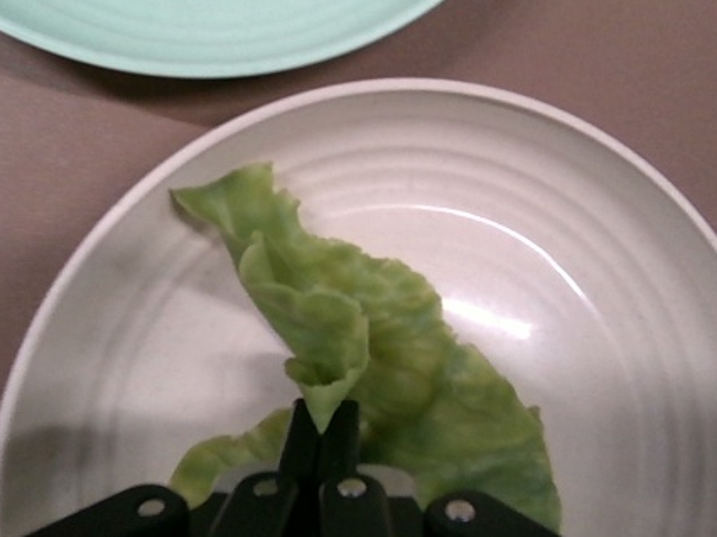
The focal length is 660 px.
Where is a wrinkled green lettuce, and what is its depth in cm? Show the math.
Pixel: (366, 335)
Opposite edges: (309, 408), (438, 296)
Span in pixels = √((438 - 309)² + (408 - 296)²) = 171 px
Physical span ≈ 4.2 cm
Depth = focal length × physical span / span in pixels = 660 × 4.2 / 171 = 16.2 cm
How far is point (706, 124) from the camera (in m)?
0.20
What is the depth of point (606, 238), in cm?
17.1
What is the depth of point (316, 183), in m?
0.17
